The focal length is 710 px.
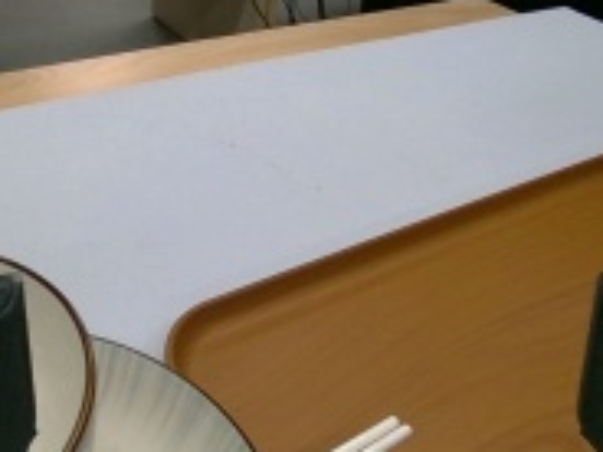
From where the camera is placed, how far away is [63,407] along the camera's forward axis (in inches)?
6.98

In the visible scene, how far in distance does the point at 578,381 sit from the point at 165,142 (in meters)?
0.255

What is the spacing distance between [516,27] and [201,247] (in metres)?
0.440

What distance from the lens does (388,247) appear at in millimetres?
350

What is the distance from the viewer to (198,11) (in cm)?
193.4

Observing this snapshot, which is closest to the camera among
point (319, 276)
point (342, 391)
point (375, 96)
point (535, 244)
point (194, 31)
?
point (342, 391)

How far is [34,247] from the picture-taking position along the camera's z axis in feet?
1.064

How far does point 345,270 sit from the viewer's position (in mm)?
334

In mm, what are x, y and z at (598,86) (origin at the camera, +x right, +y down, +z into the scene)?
(223, -105, 569)

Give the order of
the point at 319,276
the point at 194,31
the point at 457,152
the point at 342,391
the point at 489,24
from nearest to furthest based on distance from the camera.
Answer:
1. the point at 342,391
2. the point at 319,276
3. the point at 457,152
4. the point at 489,24
5. the point at 194,31

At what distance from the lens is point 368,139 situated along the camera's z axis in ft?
1.493

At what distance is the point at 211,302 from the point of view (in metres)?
0.291

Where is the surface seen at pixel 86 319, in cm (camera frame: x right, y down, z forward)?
(-9.0, 3.9, 29.0)

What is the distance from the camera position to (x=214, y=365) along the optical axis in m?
0.276

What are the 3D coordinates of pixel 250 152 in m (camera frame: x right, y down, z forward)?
(-0.031, -0.043, 0.423)

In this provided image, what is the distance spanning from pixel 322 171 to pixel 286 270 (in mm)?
113

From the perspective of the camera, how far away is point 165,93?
0.471 m

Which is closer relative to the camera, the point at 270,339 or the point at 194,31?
the point at 270,339

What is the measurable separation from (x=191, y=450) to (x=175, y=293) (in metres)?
0.098

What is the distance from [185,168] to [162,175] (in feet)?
0.050

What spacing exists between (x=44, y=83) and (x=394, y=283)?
0.290 meters

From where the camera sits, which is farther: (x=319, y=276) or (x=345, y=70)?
(x=345, y=70)
